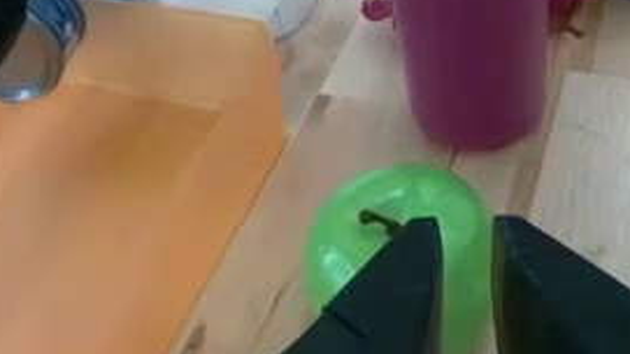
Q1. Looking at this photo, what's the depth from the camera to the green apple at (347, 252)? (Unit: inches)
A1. Approximately 10.9 inches

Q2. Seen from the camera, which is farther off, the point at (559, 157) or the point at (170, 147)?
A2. The point at (170, 147)

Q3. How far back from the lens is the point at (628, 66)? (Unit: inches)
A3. Approximately 15.5 inches

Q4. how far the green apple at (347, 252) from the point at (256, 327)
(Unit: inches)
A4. Approximately 3.5 inches

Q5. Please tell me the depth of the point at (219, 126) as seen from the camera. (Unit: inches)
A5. Approximately 13.4 inches

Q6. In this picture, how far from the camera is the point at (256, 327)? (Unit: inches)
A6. Approximately 13.7 inches

